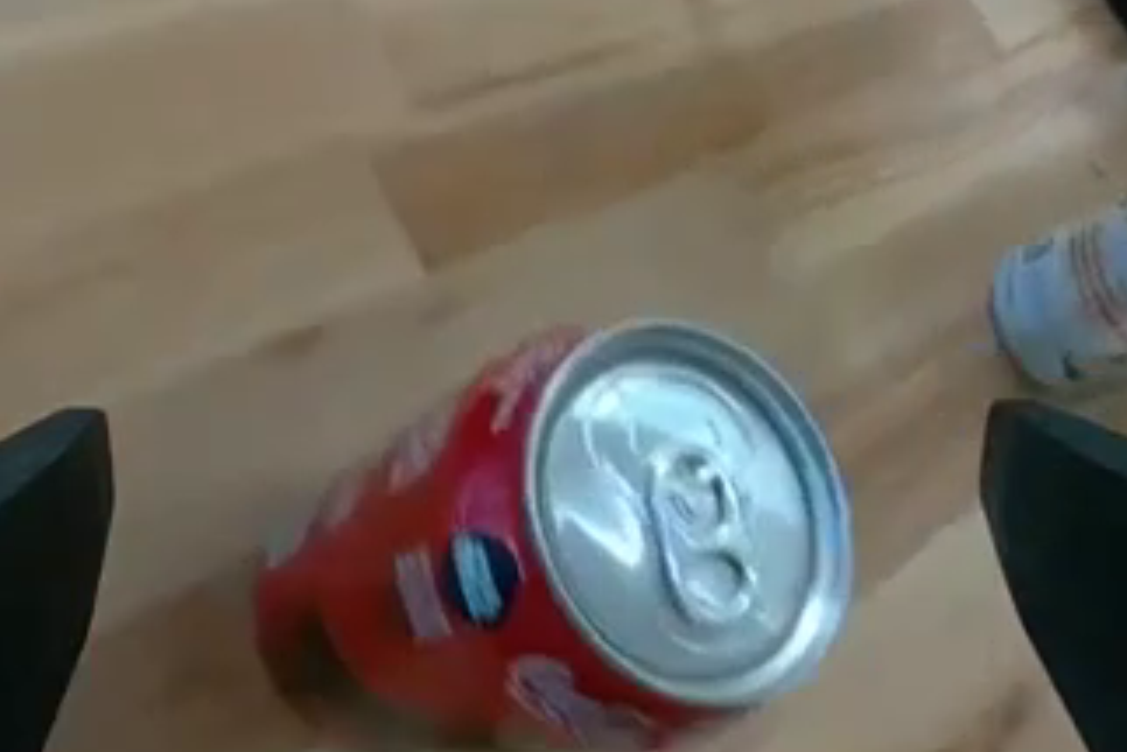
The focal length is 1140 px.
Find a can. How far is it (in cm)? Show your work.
Position in the image: (554, 585)
Edge pixels: (553, 330), (553, 746)
Size in the image = 746 − 330 = 416 px
Physical size ≈ 6.0 cm
Depth = focal length × physical size / size in the image = 1140 × 6.0 / 416 = 16.4 cm
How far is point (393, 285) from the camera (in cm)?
30.0
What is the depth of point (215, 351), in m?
0.273
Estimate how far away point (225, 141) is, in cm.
29.6
